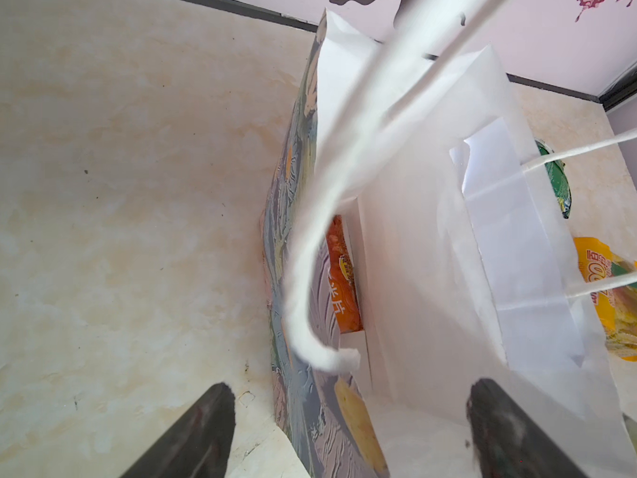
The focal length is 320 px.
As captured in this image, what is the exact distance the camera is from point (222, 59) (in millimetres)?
433

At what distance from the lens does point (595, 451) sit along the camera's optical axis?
0.13 meters

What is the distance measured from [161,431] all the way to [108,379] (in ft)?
0.21

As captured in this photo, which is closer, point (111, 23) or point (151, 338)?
point (151, 338)

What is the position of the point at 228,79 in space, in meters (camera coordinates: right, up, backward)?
(-0.118, 0.200, -0.427)

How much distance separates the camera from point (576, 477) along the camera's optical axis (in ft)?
0.19

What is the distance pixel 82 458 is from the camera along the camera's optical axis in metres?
0.29

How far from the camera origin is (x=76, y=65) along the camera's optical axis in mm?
381

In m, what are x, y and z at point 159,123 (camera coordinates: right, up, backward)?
(-0.184, 0.129, -0.388)

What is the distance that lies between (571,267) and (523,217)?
32mm

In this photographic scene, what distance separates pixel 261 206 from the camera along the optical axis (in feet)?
1.29

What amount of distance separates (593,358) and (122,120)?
458mm

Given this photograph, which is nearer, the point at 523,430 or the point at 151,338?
the point at 523,430

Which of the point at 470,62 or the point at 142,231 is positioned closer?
the point at 470,62

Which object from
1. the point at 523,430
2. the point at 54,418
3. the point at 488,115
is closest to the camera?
the point at 523,430

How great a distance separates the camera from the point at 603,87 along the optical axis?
0.69 metres

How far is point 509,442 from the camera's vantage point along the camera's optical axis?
7.2cm

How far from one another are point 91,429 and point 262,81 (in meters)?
0.40

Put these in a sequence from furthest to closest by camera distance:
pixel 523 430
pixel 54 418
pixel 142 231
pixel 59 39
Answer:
pixel 59 39, pixel 142 231, pixel 54 418, pixel 523 430

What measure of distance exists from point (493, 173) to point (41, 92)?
0.45 meters

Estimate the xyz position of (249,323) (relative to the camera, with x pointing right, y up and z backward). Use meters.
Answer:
(-0.071, -0.083, -0.353)

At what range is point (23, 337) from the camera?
1.005 ft

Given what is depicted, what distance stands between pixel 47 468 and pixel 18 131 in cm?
29.3
